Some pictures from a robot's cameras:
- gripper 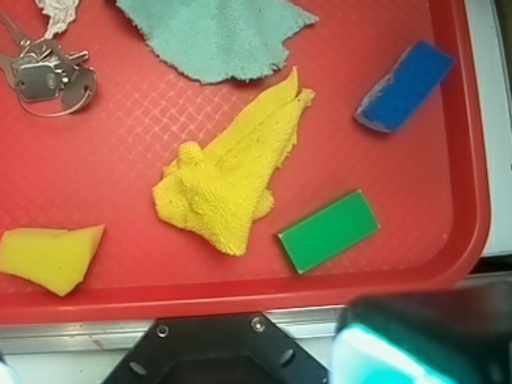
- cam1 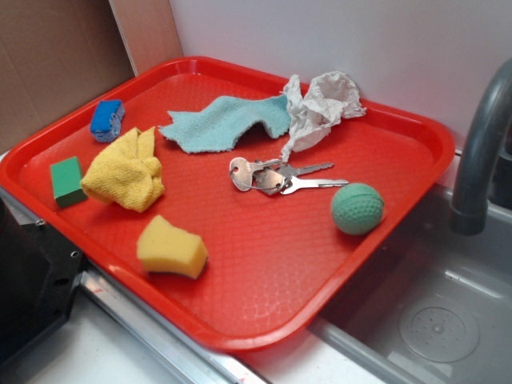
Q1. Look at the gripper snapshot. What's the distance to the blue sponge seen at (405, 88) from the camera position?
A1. The blue sponge seen at (405, 88) sits about 0.295 m away.

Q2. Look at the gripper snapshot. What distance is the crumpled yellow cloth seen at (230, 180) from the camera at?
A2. It's roughly 0.273 m from the lens.

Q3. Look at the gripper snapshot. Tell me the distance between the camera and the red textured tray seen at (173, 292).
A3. That's 0.267 m.

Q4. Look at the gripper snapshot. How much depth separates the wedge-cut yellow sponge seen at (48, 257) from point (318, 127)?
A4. Point (318, 127) is farther by 0.054 m.

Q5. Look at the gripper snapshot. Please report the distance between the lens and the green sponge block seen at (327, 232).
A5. The depth is 0.283 m.

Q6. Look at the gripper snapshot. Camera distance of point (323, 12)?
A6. It's about 0.311 m away.

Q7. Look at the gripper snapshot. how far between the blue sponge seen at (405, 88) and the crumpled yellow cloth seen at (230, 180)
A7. ~0.128 m

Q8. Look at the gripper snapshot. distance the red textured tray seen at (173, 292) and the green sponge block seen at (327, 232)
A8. The distance is about 0.104 m.

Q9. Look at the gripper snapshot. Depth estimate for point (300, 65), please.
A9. About 0.304 m.

